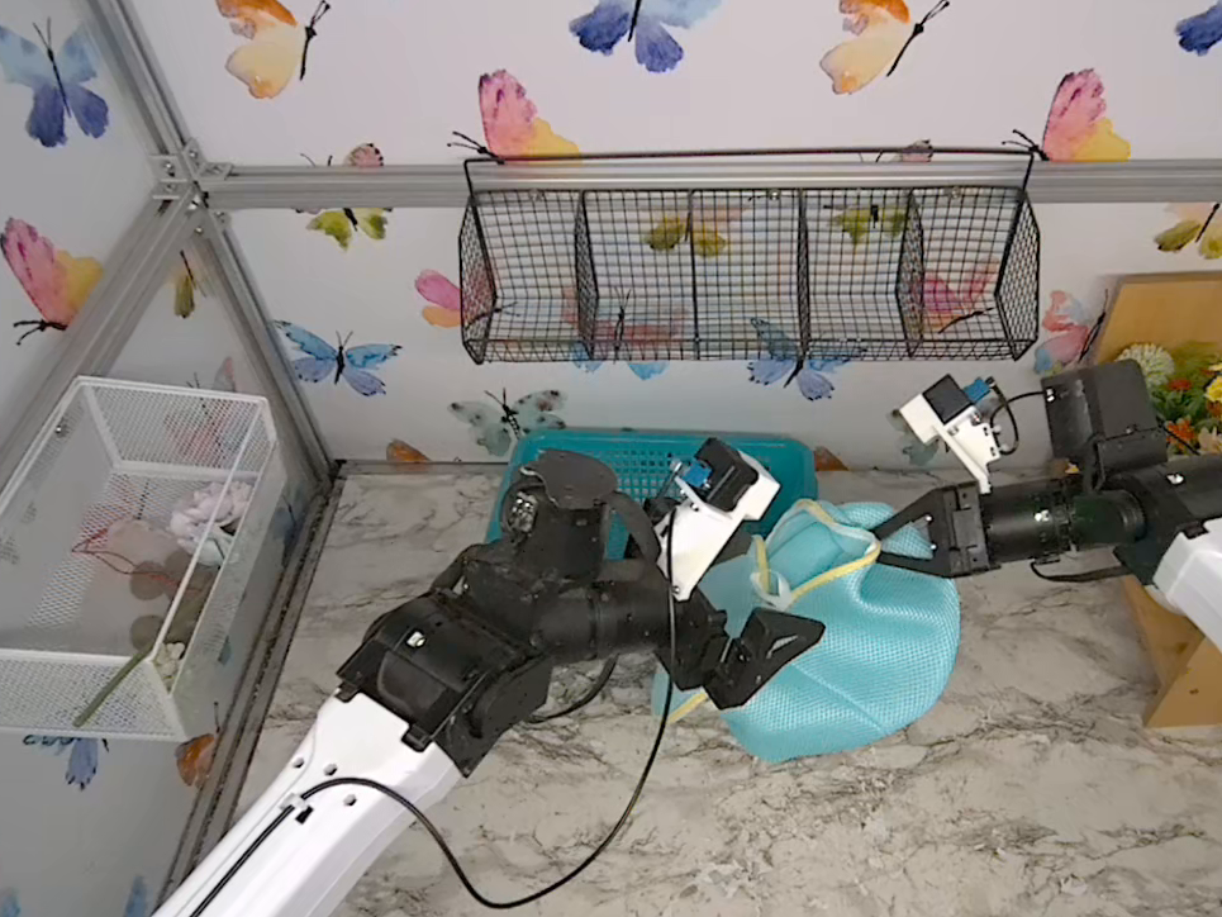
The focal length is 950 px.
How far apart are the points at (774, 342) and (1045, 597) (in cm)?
43.1
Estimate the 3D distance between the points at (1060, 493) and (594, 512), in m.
0.356
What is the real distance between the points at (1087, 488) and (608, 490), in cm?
34.9
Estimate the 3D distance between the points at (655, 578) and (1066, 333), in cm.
74.5
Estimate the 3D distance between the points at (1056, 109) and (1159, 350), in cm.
27.1
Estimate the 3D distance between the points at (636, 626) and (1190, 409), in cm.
69.9
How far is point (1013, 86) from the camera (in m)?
0.913
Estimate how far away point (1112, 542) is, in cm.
60.0
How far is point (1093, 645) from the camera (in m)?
1.064
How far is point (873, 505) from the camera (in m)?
0.730
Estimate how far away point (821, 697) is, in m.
0.693
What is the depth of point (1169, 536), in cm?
56.4
